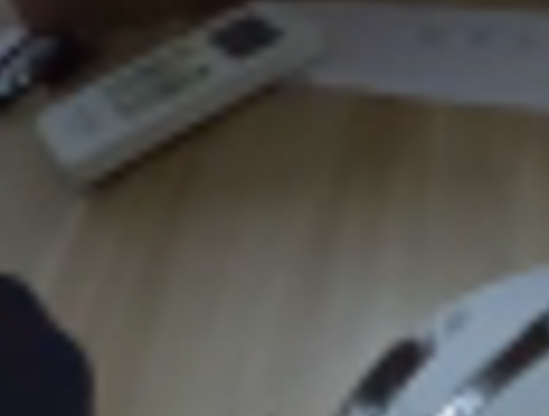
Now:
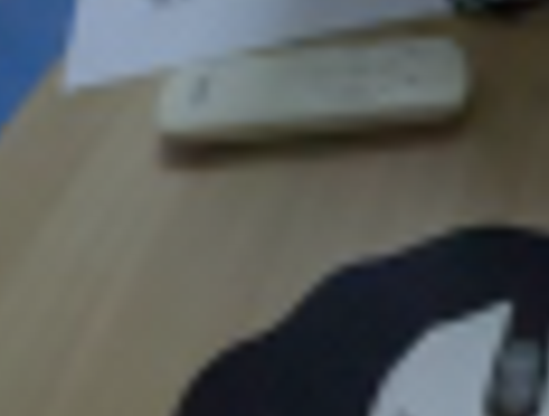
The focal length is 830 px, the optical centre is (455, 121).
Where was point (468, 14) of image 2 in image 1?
out of view
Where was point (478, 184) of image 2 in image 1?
out of view
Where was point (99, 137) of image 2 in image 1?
out of view
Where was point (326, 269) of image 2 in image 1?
out of view
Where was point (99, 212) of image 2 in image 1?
out of view
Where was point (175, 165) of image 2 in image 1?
out of view
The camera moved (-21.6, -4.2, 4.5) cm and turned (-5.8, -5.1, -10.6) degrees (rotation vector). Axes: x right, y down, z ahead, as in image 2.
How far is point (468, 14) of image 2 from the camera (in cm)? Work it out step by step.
Same point in image 1: out of view, so can't triangulate
Estimated depth ≈ 36.8 cm
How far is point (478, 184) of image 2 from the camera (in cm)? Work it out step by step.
Same point in image 1: out of view, so can't triangulate
Estimated depth ≈ 28.9 cm
